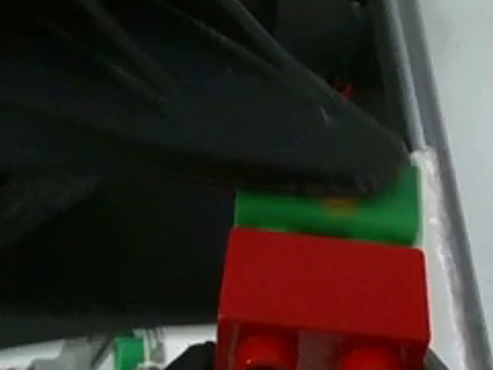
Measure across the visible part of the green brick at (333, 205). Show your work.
Actual span ≈ 3.2 cm
Endpoints: (237, 205), (420, 205)
Span in the image = 420 − 237 = 183 px
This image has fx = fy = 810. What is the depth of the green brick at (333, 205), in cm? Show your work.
Distance from the camera = focal length × actual span / span in the image = 810 × 3.2 / 183 = 14.2 cm
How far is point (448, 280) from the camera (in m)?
0.41
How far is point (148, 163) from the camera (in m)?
0.13
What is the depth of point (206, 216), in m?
0.17
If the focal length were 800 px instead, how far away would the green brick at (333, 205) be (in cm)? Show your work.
Distance from the camera = focal length × actual span / span in the image = 800 × 3.2 / 183 = 14.0 cm
